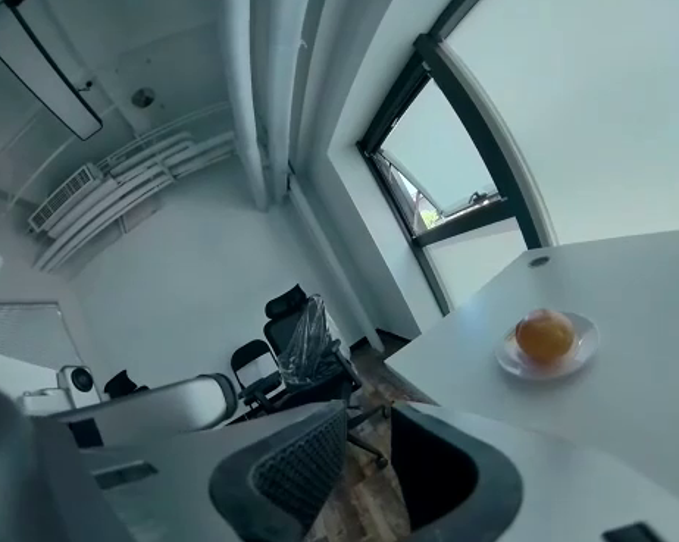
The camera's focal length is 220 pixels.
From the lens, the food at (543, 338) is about 8 inches away.
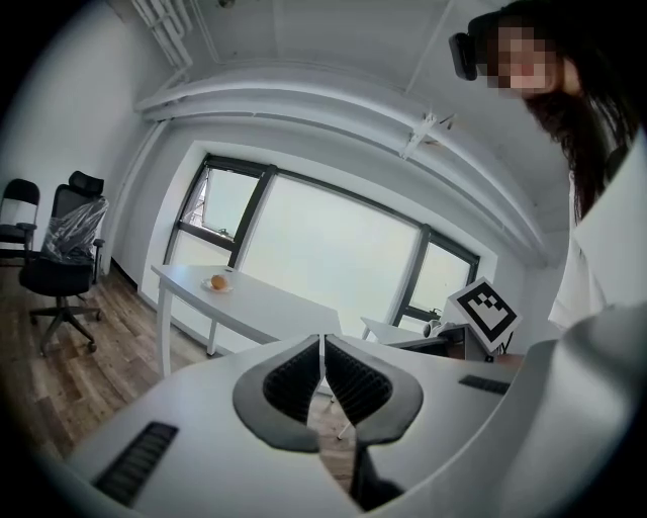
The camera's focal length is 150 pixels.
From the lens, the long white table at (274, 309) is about 26 inches away.
